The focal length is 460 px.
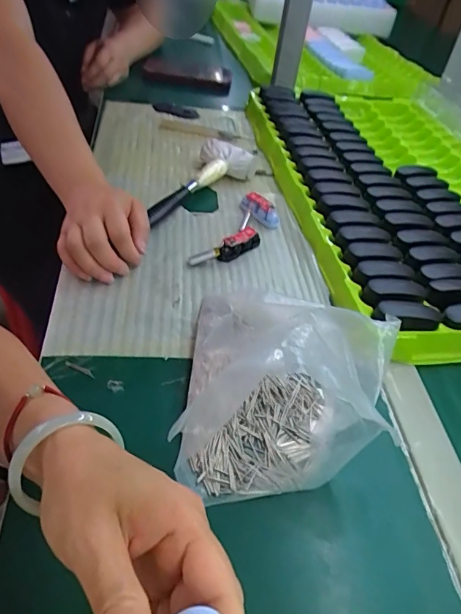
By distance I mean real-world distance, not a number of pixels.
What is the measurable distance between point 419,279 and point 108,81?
608 mm

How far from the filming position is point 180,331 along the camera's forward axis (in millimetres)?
431

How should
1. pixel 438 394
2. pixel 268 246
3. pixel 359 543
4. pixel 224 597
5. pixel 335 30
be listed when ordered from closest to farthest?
pixel 224 597 < pixel 359 543 < pixel 438 394 < pixel 268 246 < pixel 335 30

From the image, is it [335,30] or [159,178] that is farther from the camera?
[335,30]

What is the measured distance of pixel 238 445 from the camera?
35.5 cm

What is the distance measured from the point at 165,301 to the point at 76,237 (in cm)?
10.7

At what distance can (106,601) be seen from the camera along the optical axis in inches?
6.88

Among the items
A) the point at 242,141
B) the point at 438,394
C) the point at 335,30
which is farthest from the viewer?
the point at 335,30

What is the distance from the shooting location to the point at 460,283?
0.48 m

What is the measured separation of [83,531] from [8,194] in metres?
0.71

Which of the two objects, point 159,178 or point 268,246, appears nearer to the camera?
point 268,246

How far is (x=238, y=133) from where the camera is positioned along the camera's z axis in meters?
0.73

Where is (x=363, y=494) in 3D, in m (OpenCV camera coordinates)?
(0.099, 0.140, 0.343)

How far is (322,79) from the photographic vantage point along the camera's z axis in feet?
2.85

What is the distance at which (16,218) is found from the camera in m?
0.78

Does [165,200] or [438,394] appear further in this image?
[165,200]

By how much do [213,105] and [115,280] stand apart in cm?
49.9

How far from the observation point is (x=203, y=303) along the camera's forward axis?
451mm

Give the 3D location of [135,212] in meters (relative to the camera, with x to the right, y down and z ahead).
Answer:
(-0.099, -0.098, 0.479)

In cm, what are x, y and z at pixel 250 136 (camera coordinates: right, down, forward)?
(3.1, -26.7, 71.8)

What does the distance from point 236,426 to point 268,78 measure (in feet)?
2.22

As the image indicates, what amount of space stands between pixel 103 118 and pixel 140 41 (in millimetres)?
166

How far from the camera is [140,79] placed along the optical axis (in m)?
0.85
